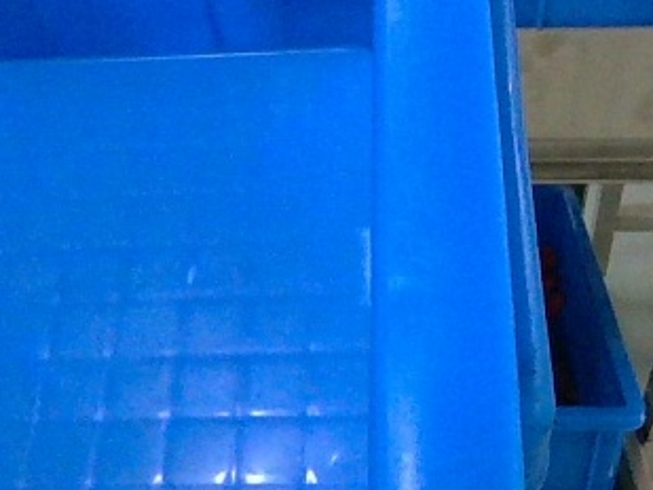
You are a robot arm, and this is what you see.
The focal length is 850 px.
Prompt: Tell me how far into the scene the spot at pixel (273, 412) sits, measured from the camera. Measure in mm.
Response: 250

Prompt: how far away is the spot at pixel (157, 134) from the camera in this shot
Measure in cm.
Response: 30.6

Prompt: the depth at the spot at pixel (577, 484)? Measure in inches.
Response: 32.4

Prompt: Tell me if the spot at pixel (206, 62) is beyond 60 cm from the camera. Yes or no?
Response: No.

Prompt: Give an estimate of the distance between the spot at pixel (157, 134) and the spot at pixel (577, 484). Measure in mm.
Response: 666

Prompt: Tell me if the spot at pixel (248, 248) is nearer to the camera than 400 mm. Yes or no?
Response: Yes.

